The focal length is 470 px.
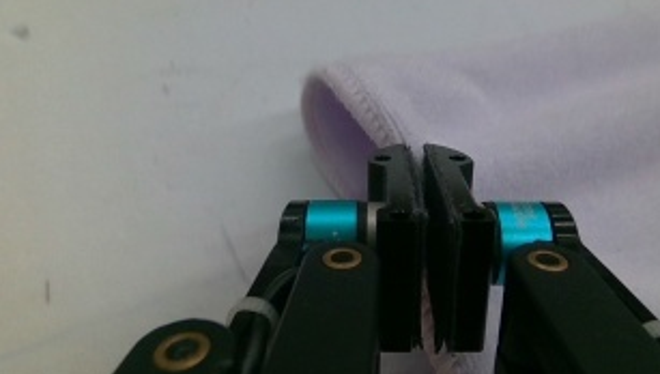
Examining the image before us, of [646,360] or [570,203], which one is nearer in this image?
[646,360]

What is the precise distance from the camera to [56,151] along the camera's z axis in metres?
0.142

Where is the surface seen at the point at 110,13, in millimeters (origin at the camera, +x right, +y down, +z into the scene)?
(-82, -65, 179)

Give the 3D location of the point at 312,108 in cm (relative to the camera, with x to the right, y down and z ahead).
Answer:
(-0.5, -2.3, 13.4)

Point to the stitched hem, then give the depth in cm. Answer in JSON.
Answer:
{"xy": [366, 110], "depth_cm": 11.5}

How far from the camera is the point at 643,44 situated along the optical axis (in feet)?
0.641

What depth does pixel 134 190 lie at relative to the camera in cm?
13.6

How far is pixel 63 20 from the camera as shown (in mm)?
175

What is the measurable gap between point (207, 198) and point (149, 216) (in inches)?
0.61

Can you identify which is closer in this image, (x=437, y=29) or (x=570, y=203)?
(x=570, y=203)

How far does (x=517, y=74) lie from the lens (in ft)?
0.550

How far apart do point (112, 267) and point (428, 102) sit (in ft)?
0.330

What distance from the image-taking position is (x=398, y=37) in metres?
0.184

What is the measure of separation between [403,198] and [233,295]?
5.9 cm

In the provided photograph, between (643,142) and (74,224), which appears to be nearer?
(74,224)

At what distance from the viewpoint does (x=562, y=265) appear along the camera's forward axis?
6.9cm

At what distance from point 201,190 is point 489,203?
86 mm

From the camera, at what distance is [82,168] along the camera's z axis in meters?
0.139
